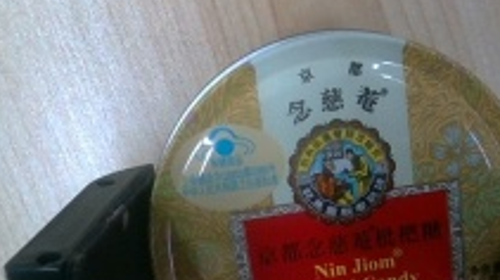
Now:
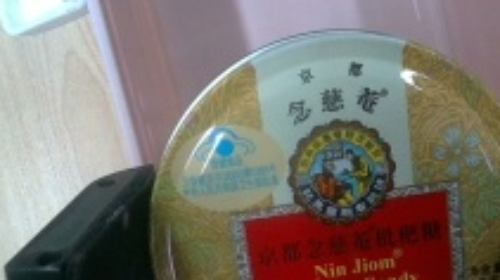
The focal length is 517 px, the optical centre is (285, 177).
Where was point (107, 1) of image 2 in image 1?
out of view
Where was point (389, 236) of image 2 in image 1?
moved
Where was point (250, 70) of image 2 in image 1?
moved
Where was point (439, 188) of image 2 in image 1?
moved
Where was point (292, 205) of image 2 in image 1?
moved
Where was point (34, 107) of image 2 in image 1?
out of view
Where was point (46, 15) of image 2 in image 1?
out of view
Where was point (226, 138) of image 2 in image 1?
moved
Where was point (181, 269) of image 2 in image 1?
moved
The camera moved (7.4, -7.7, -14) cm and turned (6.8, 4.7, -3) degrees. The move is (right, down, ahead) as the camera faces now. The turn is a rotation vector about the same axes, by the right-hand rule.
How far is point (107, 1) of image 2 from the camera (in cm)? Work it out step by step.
Match in image 1: out of view, so can't triangulate
Depth by eye ≈ 13.0 cm
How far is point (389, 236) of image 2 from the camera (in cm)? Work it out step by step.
Match in image 1: it moved, so can't triangulate
Depth by eye ≈ 8.4 cm
